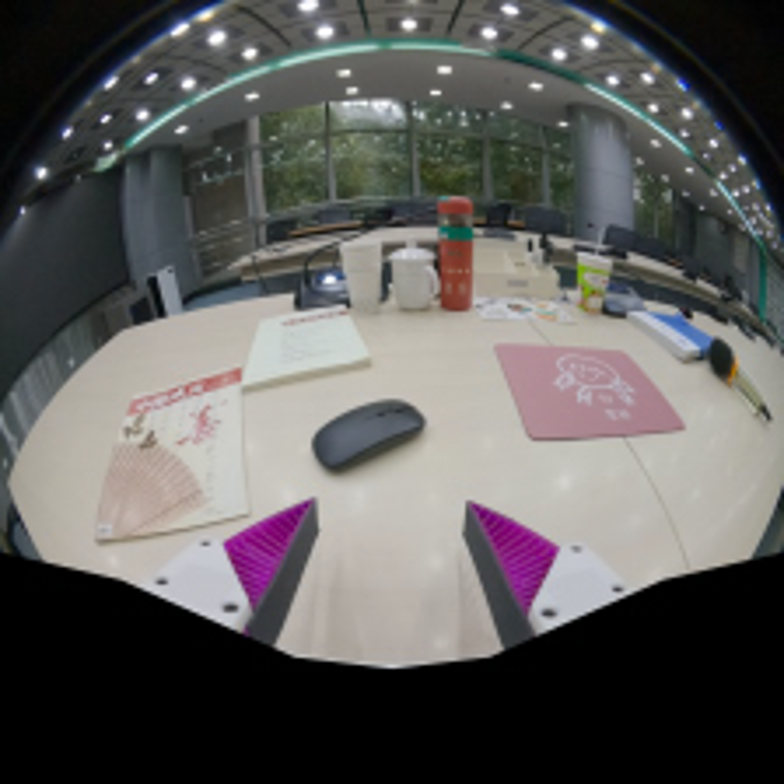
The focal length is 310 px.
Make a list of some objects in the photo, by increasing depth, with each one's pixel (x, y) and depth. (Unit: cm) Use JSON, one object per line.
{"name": "black computer mouse", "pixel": [351, 439], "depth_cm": 27.2}
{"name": "sticker sheet", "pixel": [176, 460], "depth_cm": 27.4}
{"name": "pink mouse pad", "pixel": [561, 393], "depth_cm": 34.0}
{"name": "white paper notepad", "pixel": [285, 348], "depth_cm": 46.2}
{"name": "red thermos bottle", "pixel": [453, 215], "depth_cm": 47.8}
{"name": "white cup", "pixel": [593, 271], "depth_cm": 49.8}
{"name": "white cup", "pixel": [362, 260], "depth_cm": 51.3}
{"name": "white ceramic mug", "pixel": [414, 281], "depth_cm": 54.3}
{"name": "sticker sheet", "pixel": [516, 309], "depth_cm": 58.2}
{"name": "beige box", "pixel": [502, 271], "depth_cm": 65.2}

